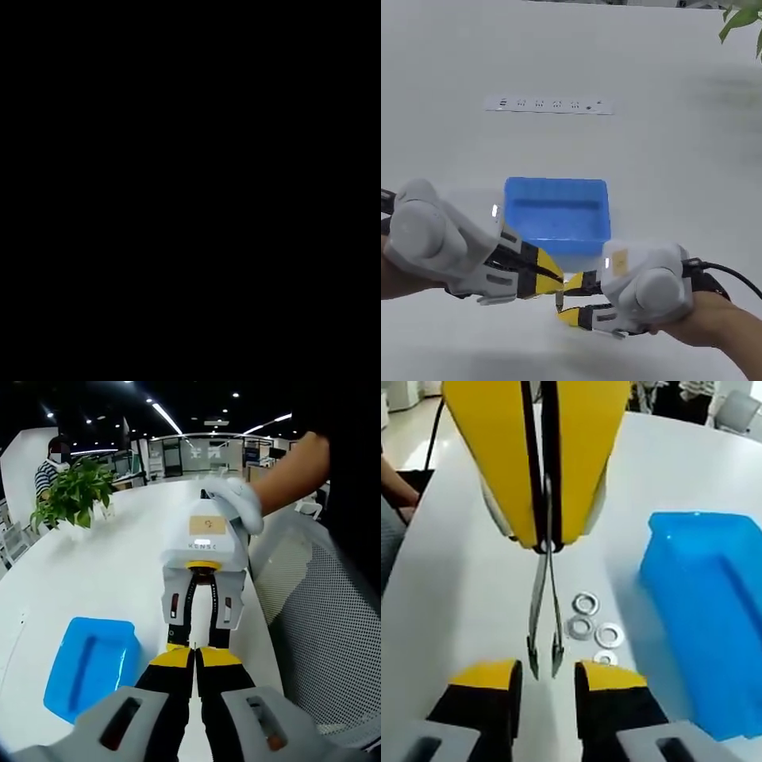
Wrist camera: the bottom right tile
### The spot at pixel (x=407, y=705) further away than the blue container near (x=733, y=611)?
no

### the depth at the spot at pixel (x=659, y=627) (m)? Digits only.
0.187

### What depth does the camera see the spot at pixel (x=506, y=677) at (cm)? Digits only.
9.2

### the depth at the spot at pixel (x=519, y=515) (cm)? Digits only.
5.8

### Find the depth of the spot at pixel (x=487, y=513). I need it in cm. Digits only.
24.9

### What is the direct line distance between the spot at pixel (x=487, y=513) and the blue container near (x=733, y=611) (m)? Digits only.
0.247

